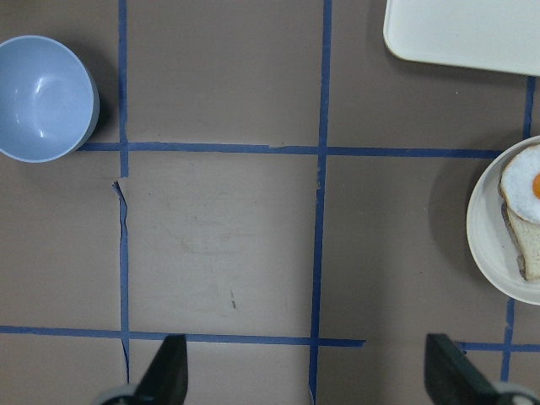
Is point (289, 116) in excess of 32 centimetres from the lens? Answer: yes
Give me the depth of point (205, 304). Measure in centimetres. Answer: Somewhere near 48.9 centimetres.
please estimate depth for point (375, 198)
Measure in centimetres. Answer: Roughly 47.2 centimetres from the viewpoint.
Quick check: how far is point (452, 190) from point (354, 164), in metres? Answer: It's about 0.122 metres.
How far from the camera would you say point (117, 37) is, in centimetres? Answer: Maybe 46.1 centimetres.
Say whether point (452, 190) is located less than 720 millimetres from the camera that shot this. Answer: yes
